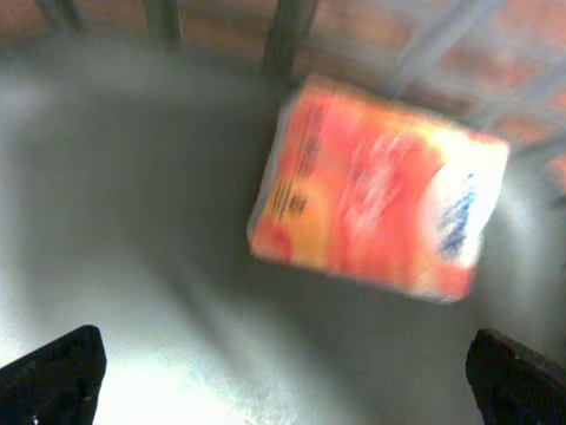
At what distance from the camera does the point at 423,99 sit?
12.4 centimetres

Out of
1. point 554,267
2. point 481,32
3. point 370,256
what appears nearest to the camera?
point 481,32

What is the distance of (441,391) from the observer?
142mm

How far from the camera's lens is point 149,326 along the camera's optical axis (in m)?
0.125

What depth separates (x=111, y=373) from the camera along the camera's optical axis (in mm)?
123

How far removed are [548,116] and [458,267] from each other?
54 millimetres

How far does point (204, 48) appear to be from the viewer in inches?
4.65

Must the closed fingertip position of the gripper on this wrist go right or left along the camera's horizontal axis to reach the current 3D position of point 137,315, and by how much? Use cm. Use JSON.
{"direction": "left", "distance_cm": 4.7}

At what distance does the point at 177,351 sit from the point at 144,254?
3.4 centimetres

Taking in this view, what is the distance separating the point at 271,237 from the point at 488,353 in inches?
2.37

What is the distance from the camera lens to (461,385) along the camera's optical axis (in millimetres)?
144

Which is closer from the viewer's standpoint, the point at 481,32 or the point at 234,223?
the point at 481,32

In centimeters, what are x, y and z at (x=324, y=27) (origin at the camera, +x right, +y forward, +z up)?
(1.1, 10.4, 5.0)

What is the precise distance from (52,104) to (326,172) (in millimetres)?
87

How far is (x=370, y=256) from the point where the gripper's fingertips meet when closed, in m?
0.039

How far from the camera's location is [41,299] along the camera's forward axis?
0.119 metres

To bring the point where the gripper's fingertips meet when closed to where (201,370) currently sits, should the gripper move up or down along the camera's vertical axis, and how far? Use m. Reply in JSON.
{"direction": "down", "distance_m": 0.019}

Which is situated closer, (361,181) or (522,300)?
(361,181)

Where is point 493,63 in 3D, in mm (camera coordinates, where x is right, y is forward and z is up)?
(57, 103, 40)

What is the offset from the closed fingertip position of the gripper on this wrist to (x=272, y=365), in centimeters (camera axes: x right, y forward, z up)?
(-0.3, 3.7, -1.9)

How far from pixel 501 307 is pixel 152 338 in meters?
0.129

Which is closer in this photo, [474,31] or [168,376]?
[474,31]

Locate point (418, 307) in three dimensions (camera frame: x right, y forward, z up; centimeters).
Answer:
(5.0, 14.1, -3.5)

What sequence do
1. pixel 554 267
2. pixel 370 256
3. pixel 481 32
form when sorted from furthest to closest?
pixel 554 267, pixel 370 256, pixel 481 32

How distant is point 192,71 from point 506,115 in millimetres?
101

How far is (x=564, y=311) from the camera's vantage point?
0.145 metres

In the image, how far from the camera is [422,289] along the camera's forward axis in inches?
4.69
